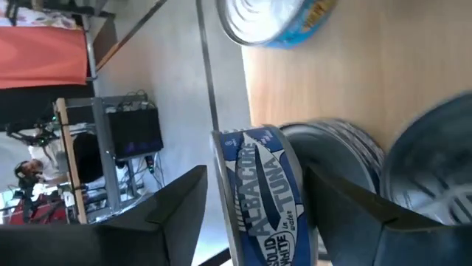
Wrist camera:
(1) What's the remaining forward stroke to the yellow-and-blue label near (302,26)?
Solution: The approach depth from the fingertips to the yellow-and-blue label near (302,26) is about 6.4 cm.
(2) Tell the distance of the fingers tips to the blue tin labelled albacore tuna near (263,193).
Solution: The Euclidean distance from the gripper fingertips to the blue tin labelled albacore tuna near (263,193) is 1.6 cm.
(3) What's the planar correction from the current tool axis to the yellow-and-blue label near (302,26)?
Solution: Aligning the claw with the yellow-and-blue label near (302,26) in the gripper's own frame takes 3.0 cm right and 6.8 cm up.
